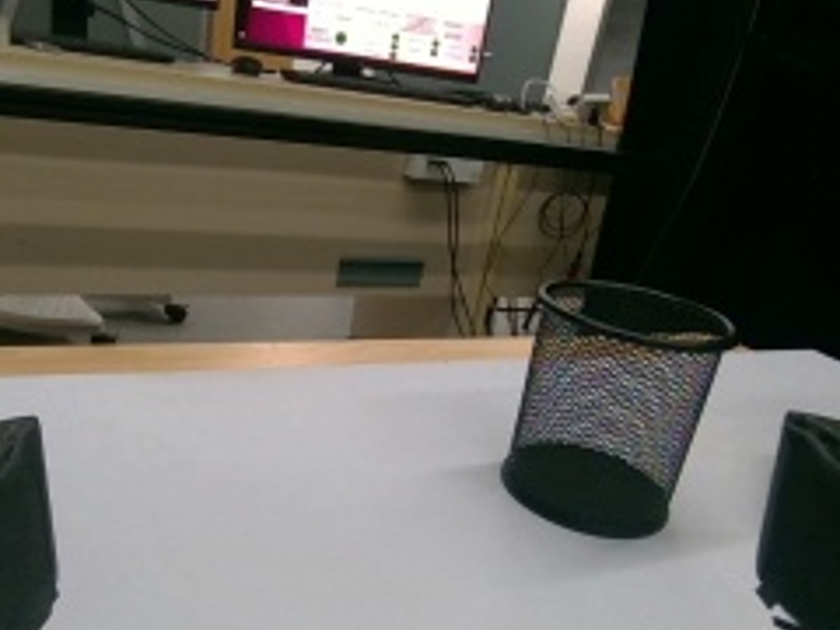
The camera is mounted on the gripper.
approx. length of the cup (cm) = 12.4
required jaw opening for the cup (cm) = 7.6
dist the monitor @ (369,19) to the cup @ (621,407) (cm) = 163.4
